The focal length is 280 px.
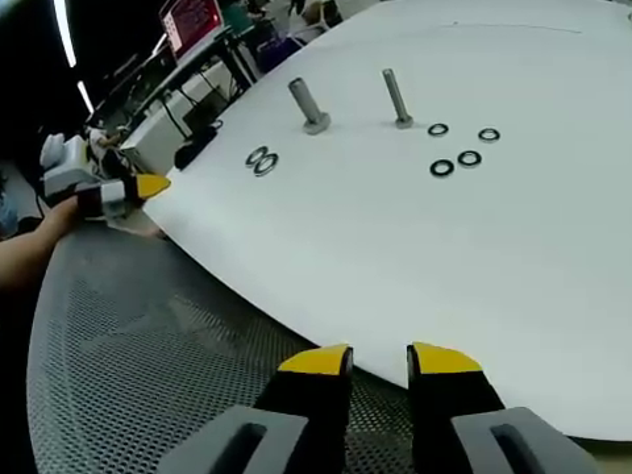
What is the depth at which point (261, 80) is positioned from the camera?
65.1 cm

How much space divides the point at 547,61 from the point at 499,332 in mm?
342

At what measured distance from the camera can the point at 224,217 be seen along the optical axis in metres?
0.30

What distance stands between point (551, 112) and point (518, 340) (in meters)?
0.21

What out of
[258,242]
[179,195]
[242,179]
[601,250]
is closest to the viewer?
[601,250]

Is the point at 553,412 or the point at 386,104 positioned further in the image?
the point at 386,104

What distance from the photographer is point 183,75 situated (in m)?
0.60

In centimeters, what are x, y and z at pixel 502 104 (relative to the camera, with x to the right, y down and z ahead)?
(17.2, -12.7, 19.7)

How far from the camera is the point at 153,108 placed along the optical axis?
8.774 ft

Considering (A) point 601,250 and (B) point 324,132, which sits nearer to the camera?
(A) point 601,250

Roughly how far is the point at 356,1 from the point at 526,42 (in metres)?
3.57

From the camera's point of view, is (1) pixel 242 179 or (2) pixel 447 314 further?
(1) pixel 242 179

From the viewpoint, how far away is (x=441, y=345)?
4.95 inches

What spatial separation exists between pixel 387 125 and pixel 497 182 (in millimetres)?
133

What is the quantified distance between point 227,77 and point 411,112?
211.6 centimetres

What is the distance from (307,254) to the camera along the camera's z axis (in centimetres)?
20.9

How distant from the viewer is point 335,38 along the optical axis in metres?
0.62

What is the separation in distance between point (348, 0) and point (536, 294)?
12.907 feet

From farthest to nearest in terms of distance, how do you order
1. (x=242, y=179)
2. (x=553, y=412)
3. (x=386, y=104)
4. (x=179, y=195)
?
(x=179, y=195)
(x=242, y=179)
(x=386, y=104)
(x=553, y=412)

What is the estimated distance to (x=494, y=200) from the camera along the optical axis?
15.3cm

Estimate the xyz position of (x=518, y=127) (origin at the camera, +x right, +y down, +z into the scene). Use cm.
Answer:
(16.6, -9.3, 17.4)

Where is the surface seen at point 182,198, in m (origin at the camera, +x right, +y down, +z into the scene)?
(-0.223, -0.060, 0.418)

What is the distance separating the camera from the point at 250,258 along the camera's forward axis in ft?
0.79
